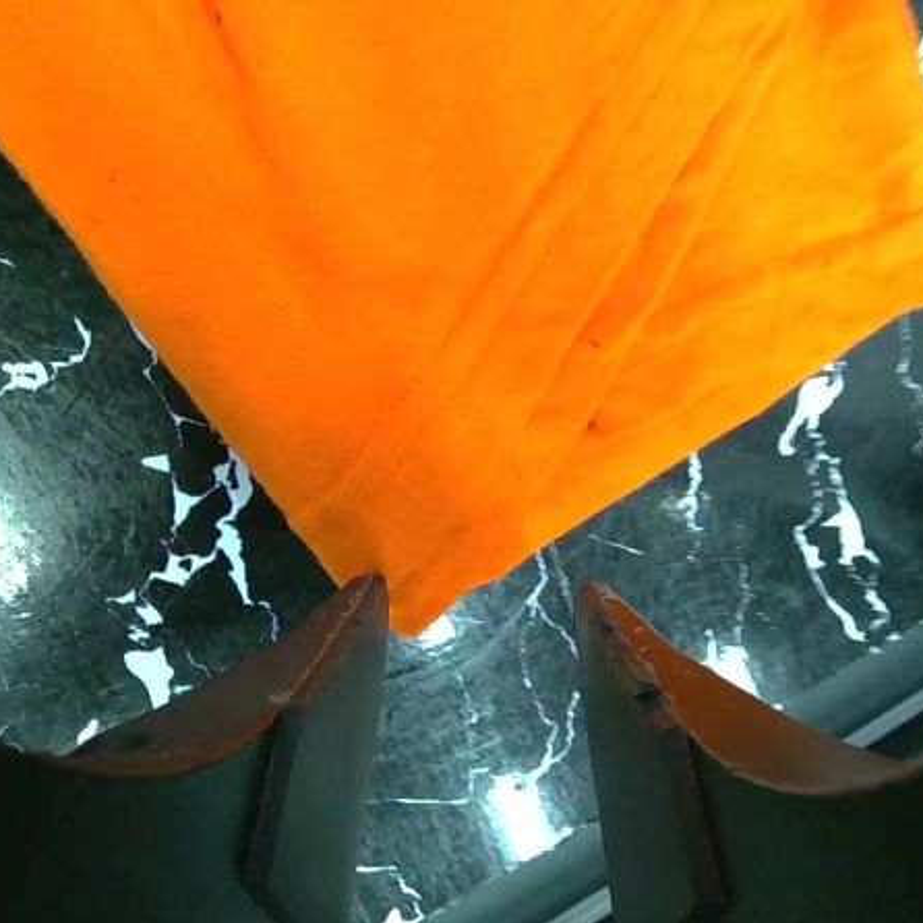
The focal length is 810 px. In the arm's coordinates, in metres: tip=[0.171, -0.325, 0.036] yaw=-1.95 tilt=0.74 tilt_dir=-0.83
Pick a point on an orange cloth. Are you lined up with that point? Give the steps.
Orange cloth: pixel (468, 259)
Going straight down, the gripper lands at: (467, 596)
Error right in the picture ≈ 0.002 m
Error up in the picture ≈ 0.063 m
Picture right, in the arm's axes = (cos(yaw), sin(yaw)) = (cos(-1.95), sin(-1.95)) = (-0.370, -0.929)
Picture up, in the arm's axes = (-sin(yaw), cos(yaw)) = (0.929, -0.370)
Move = error right × picture right + error up × picture up = 0.002 × (-0.370, -0.929) + 0.063 × (0.929, -0.370) = (0.058, -0.025) m
New position = tip + move = (0.171, -0.325) + (0.058, -0.025) = (0.229, -0.350) m
Distance to move = √(0.058² + (-0.025)²) = 0.063 m
Lined up (within 0.02 m)? 0.063 ≥ 0.02, so no
